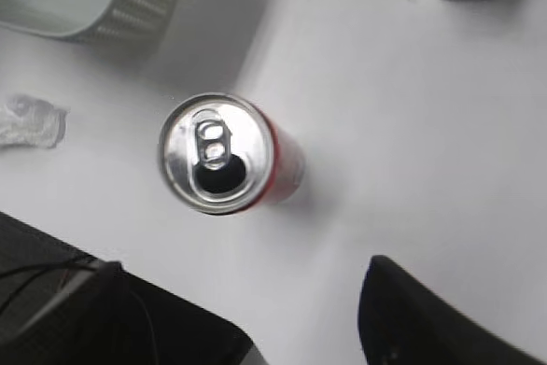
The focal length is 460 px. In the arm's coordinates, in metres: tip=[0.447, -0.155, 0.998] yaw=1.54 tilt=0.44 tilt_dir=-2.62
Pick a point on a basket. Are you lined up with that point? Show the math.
Basket: at (60, 17)
Where the gripper would land: (312, 219)
Gap right in the image ≈ -0.197 m
Gap up in the image ≈ 0.157 m
Image right, in the arm's axes = (cos(yaw), sin(yaw)) = (cos(1.54), sin(1.54)) = (0.031, 1.000)
Image up, in the arm's axes = (-sin(yaw), cos(yaw)) = (-1.000, 0.031)
Move = gap right · image right + gap up · image up = -0.197 · (0.031, 1.000) + 0.157 · (-1.000, 0.031) = (-0.163, -0.192) m
Goal = tip + move = (0.447, -0.155) + (-0.163, -0.192) = (0.284, -0.347) m
Length of the move = √((-0.163)² + (-0.192)²) = 0.252 m
Lined up (within 0.02 m)? 0.252 ≥ 0.02, so no
